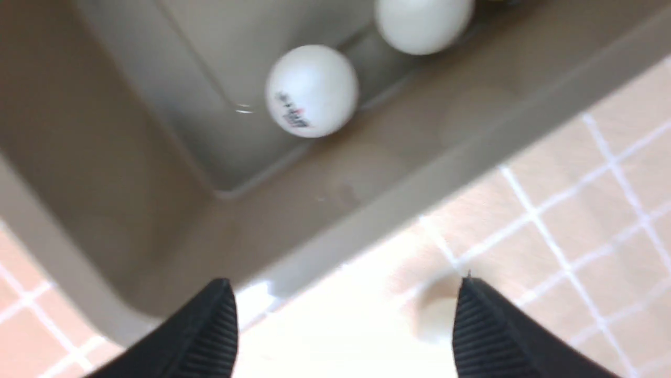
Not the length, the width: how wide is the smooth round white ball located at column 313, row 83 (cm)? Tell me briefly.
4.1 cm wide.
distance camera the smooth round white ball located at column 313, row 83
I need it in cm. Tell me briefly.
Around 19.2 cm.
